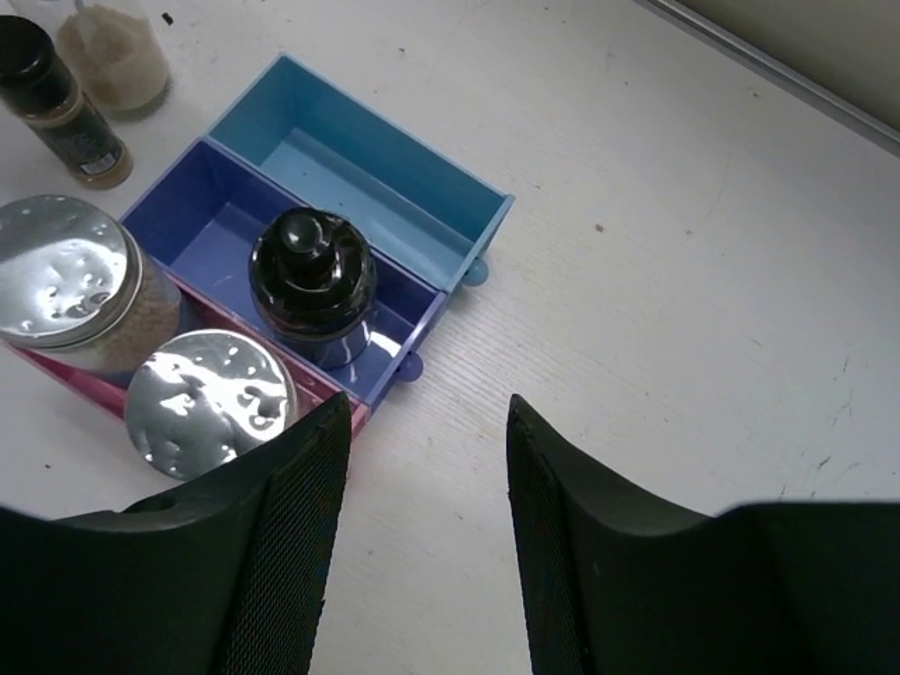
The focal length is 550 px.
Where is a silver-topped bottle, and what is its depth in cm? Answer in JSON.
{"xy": [214, 394], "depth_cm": 19.8}
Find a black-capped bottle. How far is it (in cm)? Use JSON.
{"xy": [314, 280], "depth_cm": 24.5}
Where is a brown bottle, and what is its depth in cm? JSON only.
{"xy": [38, 87], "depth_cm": 27.9}
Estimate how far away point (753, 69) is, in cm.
48.1
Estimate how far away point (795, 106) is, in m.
0.471
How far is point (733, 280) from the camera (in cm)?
42.0
